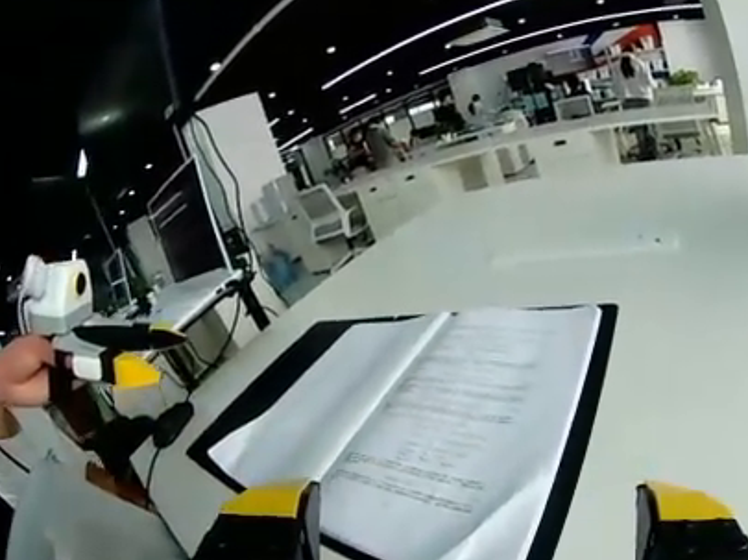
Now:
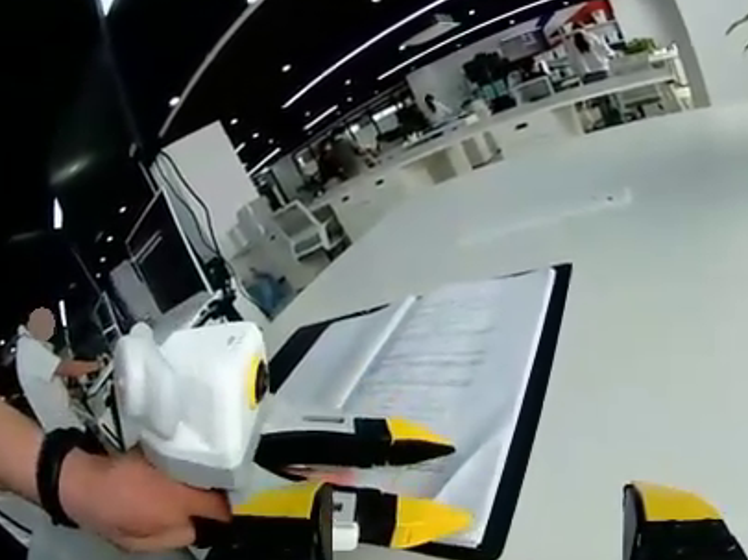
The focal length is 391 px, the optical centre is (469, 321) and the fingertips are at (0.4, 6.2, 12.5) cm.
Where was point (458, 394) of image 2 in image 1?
[495, 432]
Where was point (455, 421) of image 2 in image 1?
[490, 461]
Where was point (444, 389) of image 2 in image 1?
[479, 423]
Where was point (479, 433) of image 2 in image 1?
[515, 478]
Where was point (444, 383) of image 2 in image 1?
[479, 417]
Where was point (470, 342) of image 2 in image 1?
[509, 376]
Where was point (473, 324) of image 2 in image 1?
[513, 356]
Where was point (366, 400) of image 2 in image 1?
[392, 421]
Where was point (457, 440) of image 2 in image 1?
[491, 482]
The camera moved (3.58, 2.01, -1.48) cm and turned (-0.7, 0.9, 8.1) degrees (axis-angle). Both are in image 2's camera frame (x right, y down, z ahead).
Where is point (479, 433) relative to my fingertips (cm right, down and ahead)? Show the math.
Same point in image 1: (515, 478)
Lens distortion: too large to triangulate
Depth by eye ≈ 25.8 cm
Right of the camera ≈ 0.7 cm
Down from the camera ≈ 7.6 cm
From the fingertips = (right, down, depth) - fingertips = (0.7, 7.6, 25.8) - (0.4, 6.2, 12.5) = (0.3, 1.4, 13.3) cm
If I closed now, would that point be between the fingertips? no
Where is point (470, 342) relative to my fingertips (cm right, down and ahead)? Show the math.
Same point in image 1: (509, 376)
Lens distortion: small
Without the rotation = (509, 376) rotated by (0.7, -0.9, -8.1) degrees = (510, 365)
Parallax in x = 510 - 470 = 40 px
Pixels from centre = 510 - 469 = 41 px
Depth = (focal length × move right - pixels from centre × move ahead) / parallax = (391 × 3.58 - 41 × (-1.48)) / 40 = (1399.78 - (-60.68)) / 40 = 1460.46 / 40 = 36.5 cm
Right of the camera = (x - centre x) × depth / focal length = (470 - 469) × 36.5 / 391 = 0.1 cm
Down from the camera = (y - centre y) × depth / focal length = (342 - 321) × 36.5 / 391 = 2.0 cm
From the fingertips = (right, down, depth) - fingertips = (0.1, 2.0, 36.5) - (0.4, 6.2, 12.5) = (-0.3, -4.2, 24.0) cm
If I closed now, would that point be between the fingertips? no
